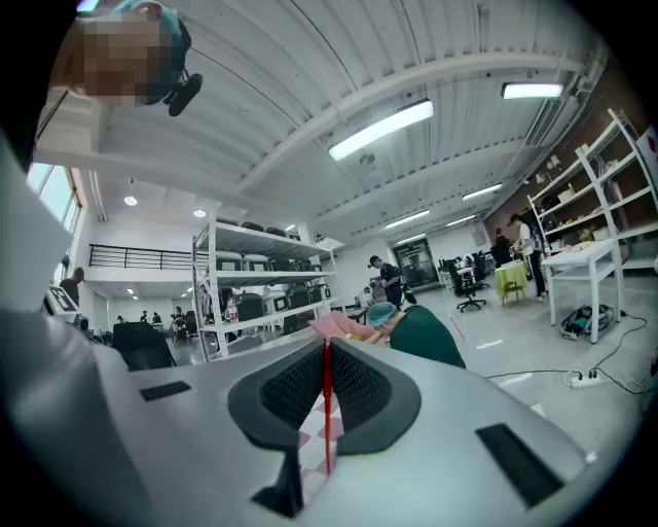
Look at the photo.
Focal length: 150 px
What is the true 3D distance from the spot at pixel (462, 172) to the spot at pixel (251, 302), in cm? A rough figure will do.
Around 463 centimetres, point to point.
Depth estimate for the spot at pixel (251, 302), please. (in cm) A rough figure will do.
The camera is 135 centimetres from the spot at pixel (251, 302).
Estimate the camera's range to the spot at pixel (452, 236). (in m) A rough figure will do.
About 4.76 metres.
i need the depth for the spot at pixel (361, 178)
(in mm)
Roughly 2610 millimetres.
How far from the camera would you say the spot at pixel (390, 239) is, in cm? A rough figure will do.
The camera is 548 centimetres from the spot at pixel (390, 239).
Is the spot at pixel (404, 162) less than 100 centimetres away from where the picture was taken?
no
